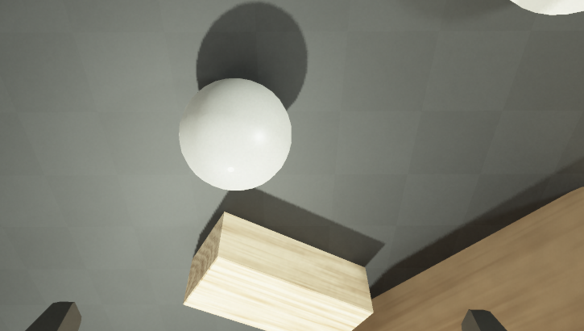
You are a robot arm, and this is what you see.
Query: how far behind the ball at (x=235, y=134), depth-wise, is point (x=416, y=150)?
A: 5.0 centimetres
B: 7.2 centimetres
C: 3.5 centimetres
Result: A
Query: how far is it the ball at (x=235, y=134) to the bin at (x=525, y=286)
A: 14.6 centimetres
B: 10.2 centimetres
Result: A
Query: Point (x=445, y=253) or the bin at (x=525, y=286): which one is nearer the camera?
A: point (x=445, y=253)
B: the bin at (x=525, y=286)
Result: B
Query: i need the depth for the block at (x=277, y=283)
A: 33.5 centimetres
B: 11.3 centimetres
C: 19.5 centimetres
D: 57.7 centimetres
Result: C
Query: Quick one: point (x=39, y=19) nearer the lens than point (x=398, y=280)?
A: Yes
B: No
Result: A
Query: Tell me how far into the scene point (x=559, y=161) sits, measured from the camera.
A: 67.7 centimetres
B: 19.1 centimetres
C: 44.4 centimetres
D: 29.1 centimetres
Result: B
